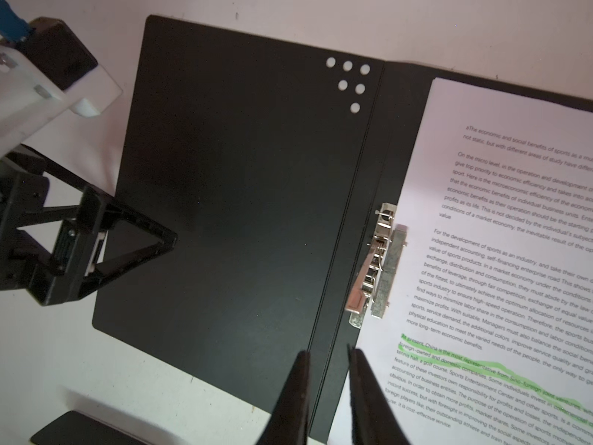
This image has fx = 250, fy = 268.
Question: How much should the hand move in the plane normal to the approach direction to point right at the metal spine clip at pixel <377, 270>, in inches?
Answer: It's 1.8 in to the right and 1.7 in down.

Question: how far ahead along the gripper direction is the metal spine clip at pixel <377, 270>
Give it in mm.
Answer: Roughly 110 mm.

